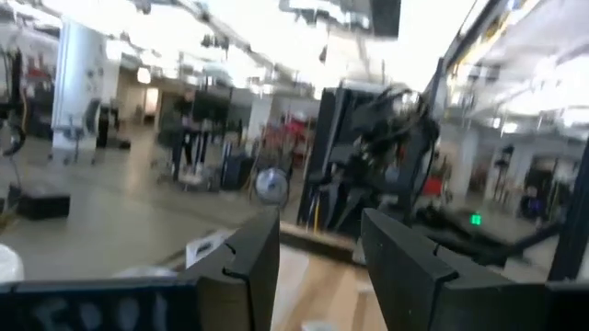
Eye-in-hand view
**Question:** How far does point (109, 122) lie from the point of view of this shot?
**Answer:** Maybe 403.2 cm.

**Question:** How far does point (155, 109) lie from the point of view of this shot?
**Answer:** Maybe 435.8 cm.

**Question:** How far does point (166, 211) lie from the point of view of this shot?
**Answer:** Maybe 268.9 cm.

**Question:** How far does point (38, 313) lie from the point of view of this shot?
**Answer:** Maybe 3.6 cm.

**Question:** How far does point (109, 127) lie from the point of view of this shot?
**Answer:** Maybe 405.1 cm.

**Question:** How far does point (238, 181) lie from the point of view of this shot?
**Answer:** Maybe 366.4 cm.

